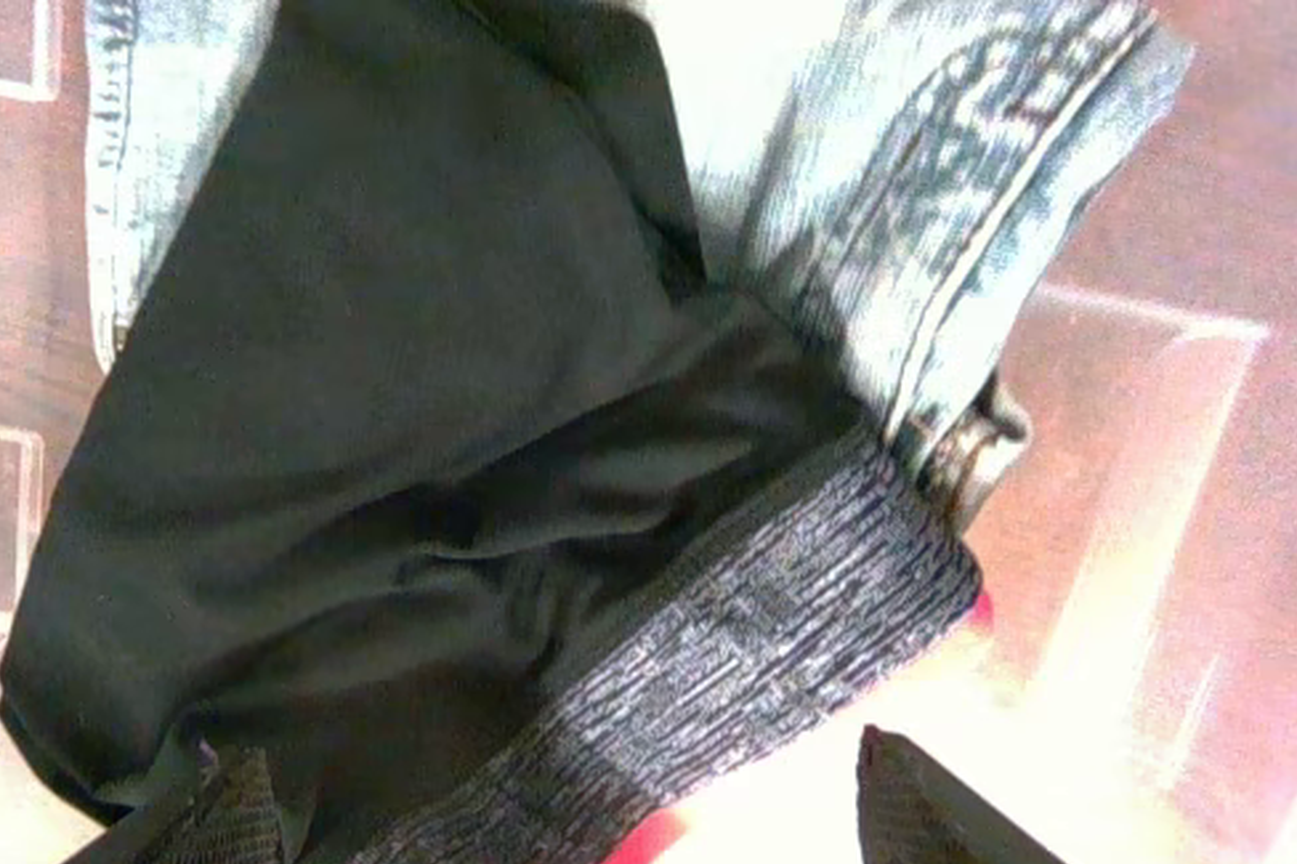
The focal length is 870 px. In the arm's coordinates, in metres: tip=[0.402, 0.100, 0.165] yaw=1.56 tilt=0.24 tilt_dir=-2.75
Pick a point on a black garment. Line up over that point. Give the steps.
Black garment: pixel (405, 455)
Spot straight below the gripper: (577, 530)
Error right in the image: about -0.042 m
Error up in the image: about 0.016 m
Image right, in the arm's axes = (cos(yaw), sin(yaw)) = (cos(1.56), sin(1.56)) = (0.011, 1.000)
Image up, in the arm's axes = (-sin(yaw), cos(yaw)) = (-1.000, 0.011)
Move = error right * image right + error up * image up = -0.042 * (0.011, 1.000) + 0.016 * (-1.000, 0.011) = (-0.016, -0.042) m
Goal = tip + move = (0.402, 0.100) + (-0.016, -0.042) = (0.386, 0.058) m
Distance to move = sqrt((-0.016)^2 + (-0.042)^2) = 0.045 m
Lined up to begin with (within 0.02 m)? 0.045 >= 0.02, so no
